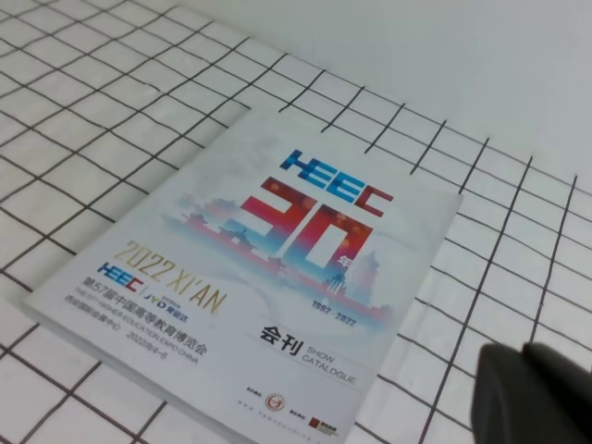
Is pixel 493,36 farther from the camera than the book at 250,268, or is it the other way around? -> pixel 493,36
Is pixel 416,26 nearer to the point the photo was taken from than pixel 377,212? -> no
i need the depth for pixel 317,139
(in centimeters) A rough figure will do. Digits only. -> 52
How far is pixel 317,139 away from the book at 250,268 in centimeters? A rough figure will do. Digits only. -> 18
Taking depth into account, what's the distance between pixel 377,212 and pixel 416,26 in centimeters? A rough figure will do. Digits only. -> 20
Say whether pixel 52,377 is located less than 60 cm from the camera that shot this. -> yes
